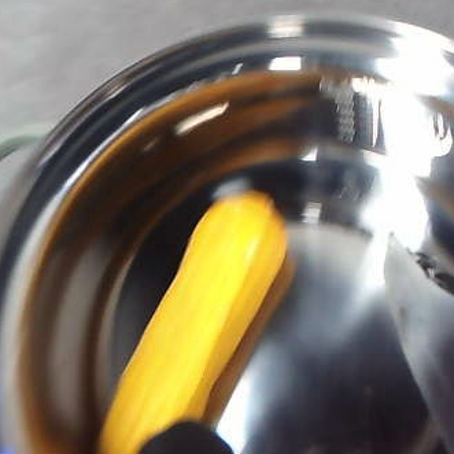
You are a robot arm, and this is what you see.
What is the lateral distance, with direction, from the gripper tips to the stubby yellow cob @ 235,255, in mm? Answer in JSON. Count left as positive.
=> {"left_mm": -26}
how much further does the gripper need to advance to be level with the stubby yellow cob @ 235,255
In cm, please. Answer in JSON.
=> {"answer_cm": 11.7}
